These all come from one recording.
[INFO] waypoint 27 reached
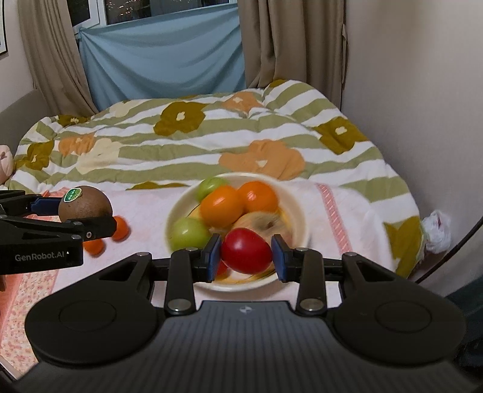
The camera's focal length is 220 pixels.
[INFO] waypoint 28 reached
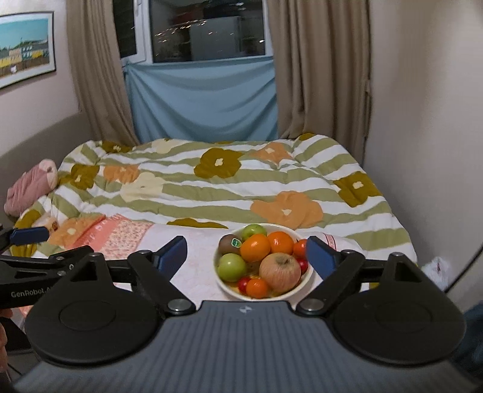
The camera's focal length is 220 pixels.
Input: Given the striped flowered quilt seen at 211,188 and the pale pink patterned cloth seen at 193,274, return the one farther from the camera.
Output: the striped flowered quilt
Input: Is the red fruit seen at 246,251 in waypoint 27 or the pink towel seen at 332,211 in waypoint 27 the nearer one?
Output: the red fruit
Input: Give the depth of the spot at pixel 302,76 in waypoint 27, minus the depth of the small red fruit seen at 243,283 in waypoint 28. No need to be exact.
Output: 82 centimeters
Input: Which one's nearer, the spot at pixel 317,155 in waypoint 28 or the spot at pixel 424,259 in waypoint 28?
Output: the spot at pixel 424,259 in waypoint 28
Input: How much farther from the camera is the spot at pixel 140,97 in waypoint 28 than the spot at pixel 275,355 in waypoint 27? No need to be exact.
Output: 152 centimeters
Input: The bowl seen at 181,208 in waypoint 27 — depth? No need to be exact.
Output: 33 centimeters
